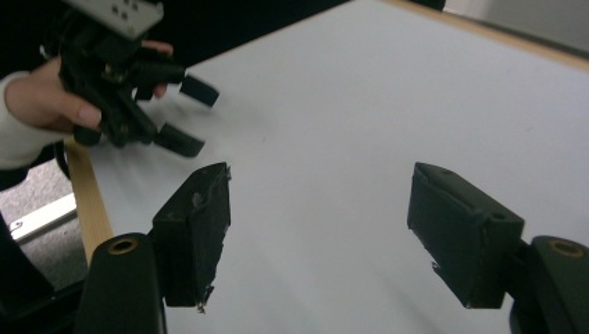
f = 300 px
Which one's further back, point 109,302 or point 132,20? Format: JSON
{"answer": "point 132,20"}
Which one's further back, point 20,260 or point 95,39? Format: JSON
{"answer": "point 20,260"}
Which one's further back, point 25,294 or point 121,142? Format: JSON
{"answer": "point 25,294"}
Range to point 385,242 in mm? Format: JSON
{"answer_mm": 232}
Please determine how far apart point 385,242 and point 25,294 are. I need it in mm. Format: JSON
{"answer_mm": 477}
